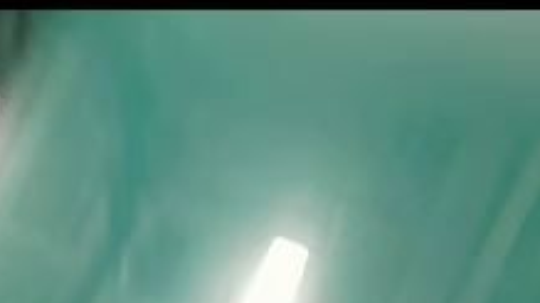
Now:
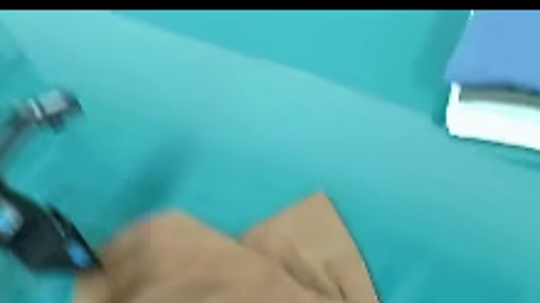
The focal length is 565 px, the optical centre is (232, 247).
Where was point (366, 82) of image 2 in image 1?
out of view
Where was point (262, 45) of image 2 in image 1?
out of view
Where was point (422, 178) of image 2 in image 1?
out of view
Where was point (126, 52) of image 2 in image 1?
out of view
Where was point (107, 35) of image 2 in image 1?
out of view
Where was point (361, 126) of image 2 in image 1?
out of view
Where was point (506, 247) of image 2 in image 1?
out of view
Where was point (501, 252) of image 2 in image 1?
out of view
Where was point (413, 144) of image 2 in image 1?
out of view
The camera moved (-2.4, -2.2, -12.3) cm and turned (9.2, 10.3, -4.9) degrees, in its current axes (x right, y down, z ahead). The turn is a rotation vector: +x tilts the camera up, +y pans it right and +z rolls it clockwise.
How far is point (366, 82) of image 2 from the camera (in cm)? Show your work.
Same point in image 1: out of view, so can't triangulate
Depth ≈ 66.7 cm
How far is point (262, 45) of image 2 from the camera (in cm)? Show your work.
Same point in image 1: out of view, so can't triangulate
Depth ≈ 70.8 cm
